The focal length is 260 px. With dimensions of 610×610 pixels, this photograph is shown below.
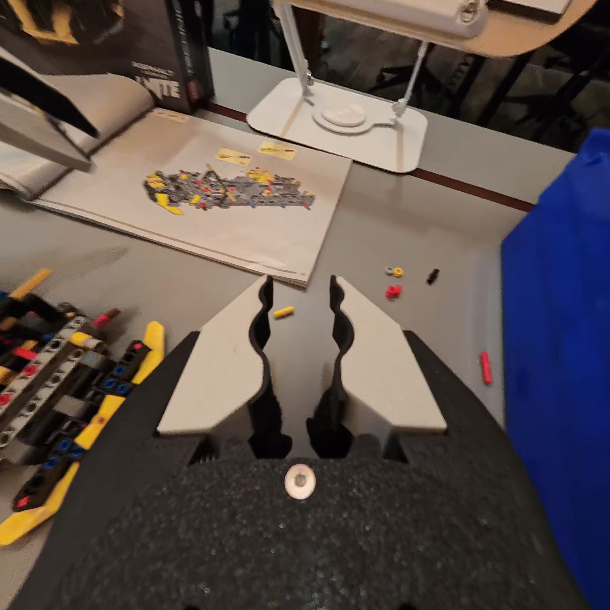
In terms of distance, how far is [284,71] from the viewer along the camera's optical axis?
1.358ft

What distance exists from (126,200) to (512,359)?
355mm

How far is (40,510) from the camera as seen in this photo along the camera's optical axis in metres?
0.126

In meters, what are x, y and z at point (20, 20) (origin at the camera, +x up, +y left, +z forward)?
(0.319, 0.319, 0.287)

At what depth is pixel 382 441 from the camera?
6.4 centimetres

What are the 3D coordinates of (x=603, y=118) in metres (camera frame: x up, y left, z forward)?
(1.415, -2.256, 1.936)

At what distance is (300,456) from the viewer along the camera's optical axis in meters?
0.157

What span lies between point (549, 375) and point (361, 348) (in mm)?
146

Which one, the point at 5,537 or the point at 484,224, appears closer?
the point at 5,537

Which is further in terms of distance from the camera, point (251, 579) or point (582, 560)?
point (582, 560)

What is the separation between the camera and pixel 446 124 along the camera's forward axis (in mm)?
379

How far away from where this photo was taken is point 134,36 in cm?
27.2

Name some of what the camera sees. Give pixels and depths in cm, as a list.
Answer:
- small yellow pin (283, 312): 19.9 cm
- instruction booklet (211, 214): 24.4 cm
- desk (412, 231): 26.3 cm

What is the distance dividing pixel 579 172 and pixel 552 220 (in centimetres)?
3.4

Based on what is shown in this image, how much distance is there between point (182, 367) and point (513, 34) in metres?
0.311

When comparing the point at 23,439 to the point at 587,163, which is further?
the point at 587,163

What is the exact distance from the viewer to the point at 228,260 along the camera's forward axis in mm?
219

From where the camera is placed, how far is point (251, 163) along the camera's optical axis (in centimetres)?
28.8
